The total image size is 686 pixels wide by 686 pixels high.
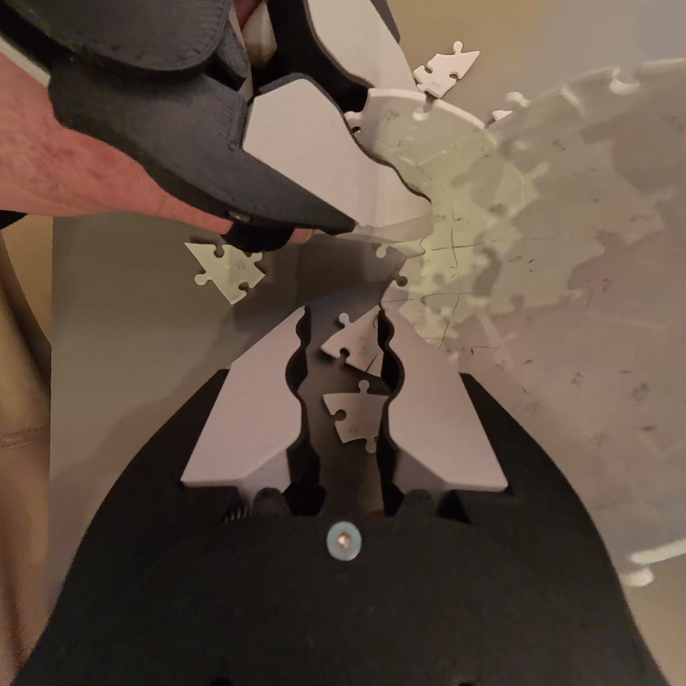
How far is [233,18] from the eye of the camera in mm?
71

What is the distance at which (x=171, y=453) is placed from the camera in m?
0.07

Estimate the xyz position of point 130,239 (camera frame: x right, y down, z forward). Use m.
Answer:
(-0.113, -0.055, 0.153)

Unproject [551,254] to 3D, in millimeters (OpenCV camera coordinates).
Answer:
(79, -33, 108)

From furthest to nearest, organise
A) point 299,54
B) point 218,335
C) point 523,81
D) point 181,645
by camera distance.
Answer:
point 523,81 → point 218,335 → point 299,54 → point 181,645

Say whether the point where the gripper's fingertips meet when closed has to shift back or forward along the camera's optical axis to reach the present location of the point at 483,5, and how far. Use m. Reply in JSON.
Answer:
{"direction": "forward", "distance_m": 0.038}

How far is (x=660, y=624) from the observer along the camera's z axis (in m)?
0.14

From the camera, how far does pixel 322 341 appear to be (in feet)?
0.50

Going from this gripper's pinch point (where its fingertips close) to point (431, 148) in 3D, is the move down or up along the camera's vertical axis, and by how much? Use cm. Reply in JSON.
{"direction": "up", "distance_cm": 5.4}

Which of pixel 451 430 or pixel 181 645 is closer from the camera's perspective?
pixel 181 645

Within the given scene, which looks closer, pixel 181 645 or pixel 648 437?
pixel 181 645

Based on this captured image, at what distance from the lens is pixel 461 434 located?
0.07 metres

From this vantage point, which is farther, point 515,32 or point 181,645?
point 515,32

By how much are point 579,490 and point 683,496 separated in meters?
0.02

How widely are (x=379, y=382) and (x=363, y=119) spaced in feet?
0.36

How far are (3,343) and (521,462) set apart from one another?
256mm

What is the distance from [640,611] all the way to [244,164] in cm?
25.2

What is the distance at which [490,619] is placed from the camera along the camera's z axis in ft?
0.14

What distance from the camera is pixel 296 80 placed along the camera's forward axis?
0.08 m

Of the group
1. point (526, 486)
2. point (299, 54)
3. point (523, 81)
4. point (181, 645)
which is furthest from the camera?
point (523, 81)

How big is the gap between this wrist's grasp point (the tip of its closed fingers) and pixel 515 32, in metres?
0.22

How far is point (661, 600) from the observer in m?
0.14

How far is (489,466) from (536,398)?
6.5 centimetres

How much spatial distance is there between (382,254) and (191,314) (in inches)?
4.19

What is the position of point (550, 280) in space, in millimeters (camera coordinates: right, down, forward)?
(80, -24, 111)

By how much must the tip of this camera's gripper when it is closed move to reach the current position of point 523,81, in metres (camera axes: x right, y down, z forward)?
(0.114, -0.151, 0.031)

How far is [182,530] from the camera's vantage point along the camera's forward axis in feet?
0.18
